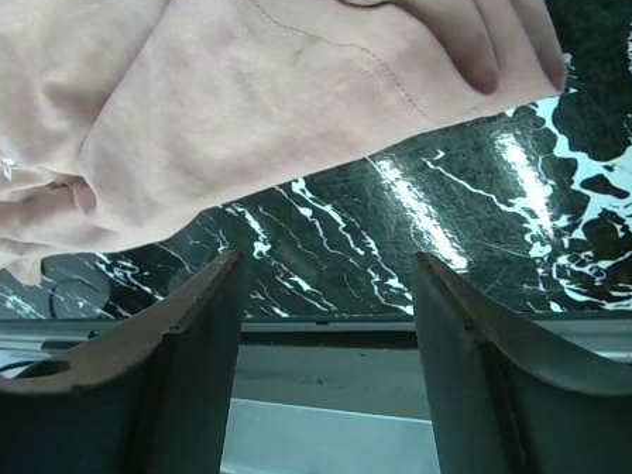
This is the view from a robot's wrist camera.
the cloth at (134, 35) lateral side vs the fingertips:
Left.
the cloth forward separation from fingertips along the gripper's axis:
108 mm.
